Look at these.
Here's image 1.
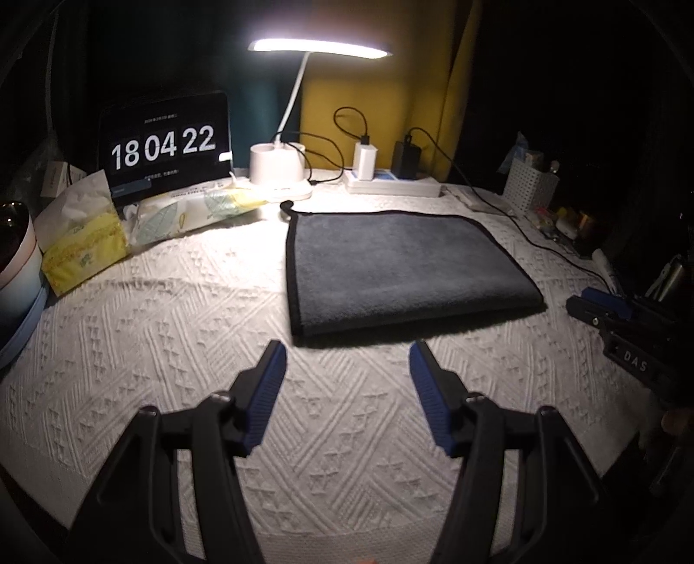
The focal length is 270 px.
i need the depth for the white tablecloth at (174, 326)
The white tablecloth at (174, 326) is at a depth of 0.199 meters.
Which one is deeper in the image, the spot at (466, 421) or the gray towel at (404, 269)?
Of the two, the gray towel at (404, 269) and the spot at (466, 421), the farther is the gray towel at (404, 269).
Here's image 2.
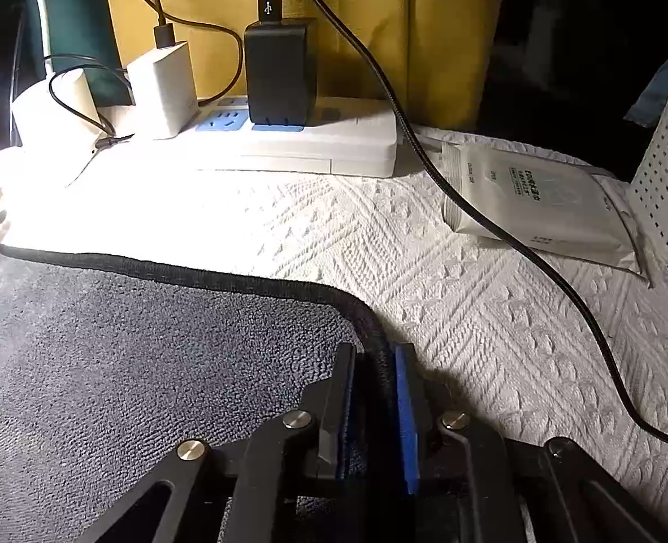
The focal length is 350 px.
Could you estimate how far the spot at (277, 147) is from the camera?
The estimated depth of the spot at (277, 147) from the camera is 0.208 meters.
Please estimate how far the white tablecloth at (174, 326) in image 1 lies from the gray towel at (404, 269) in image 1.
Taking depth into account, the white tablecloth at (174, 326) in image 1 and the gray towel at (404, 269) in image 1 are 0.235 meters apart.
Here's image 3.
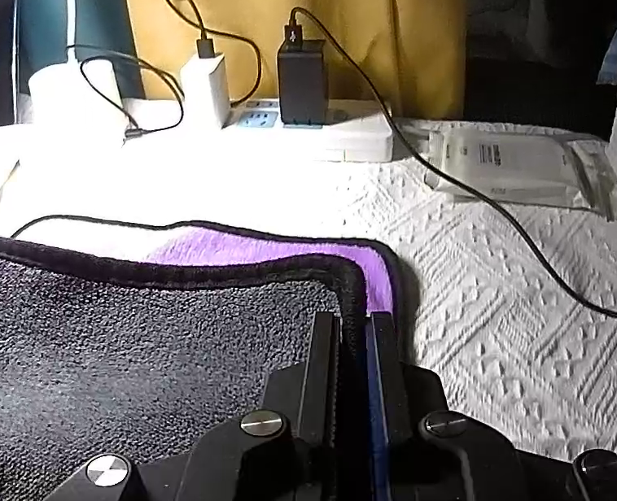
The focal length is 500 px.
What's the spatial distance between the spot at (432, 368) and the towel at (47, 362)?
The segment joining the spot at (432, 368) and the towel at (47, 362) has a length of 0.192 meters.
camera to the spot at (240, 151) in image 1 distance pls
The spot at (240, 151) in image 1 lies at roughly 0.423 meters from the camera.
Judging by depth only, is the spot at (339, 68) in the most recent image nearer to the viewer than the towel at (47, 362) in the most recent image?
no
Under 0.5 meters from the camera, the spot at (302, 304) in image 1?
yes
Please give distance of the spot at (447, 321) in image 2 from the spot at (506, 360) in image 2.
The 3D distance between the spot at (447, 321) in image 2 and the spot at (506, 360) in image 2 comes to 0.032 meters.
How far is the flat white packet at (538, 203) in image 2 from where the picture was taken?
The distance from the camera to the flat white packet at (538, 203) in image 2 is 0.175 meters.
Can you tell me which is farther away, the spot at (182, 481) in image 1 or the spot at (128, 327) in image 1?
Of the spot at (182, 481) in image 1 and the spot at (128, 327) in image 1, the more distant from the viewpoint is the spot at (128, 327) in image 1.
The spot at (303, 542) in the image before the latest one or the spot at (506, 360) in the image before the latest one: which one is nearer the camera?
Checking the spot at (303, 542) in the image before the latest one against the spot at (506, 360) in the image before the latest one, the one with less depth is the spot at (303, 542) in the image before the latest one.
